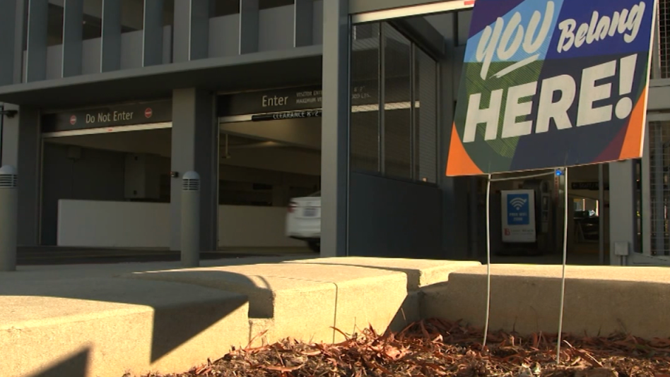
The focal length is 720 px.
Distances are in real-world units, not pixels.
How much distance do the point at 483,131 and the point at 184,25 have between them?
12085 mm

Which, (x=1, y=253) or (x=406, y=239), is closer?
(x=1, y=253)

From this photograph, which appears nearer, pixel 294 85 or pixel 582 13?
pixel 582 13

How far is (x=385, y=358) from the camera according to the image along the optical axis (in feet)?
12.2

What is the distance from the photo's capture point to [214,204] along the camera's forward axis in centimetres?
1568

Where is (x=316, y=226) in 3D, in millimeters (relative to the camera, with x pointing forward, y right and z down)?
(14016, -365, 735)

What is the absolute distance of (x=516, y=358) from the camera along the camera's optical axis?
382 cm

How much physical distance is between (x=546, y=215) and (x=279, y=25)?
297 inches

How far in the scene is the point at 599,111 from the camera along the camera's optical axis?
375 centimetres

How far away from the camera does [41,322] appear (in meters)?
2.74

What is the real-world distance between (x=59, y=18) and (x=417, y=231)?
50.1 feet

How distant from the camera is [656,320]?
13.7 ft

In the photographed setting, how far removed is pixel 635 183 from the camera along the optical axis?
824 cm

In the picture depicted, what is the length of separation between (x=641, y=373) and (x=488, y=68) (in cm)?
197

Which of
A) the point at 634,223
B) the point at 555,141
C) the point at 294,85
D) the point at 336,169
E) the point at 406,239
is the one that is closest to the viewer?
the point at 555,141

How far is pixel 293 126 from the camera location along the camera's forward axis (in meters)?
18.0

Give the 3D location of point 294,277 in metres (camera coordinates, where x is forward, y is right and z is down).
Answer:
(4.33, -0.24, 0.54)

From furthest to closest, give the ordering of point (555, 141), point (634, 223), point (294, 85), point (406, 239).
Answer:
1. point (294, 85)
2. point (406, 239)
3. point (634, 223)
4. point (555, 141)

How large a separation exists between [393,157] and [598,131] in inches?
317

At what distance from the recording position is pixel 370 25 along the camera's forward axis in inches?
424

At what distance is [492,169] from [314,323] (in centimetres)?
136

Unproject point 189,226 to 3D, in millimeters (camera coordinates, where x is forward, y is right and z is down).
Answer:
(10214, -2064, 547)

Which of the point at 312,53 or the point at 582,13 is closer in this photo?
the point at 582,13
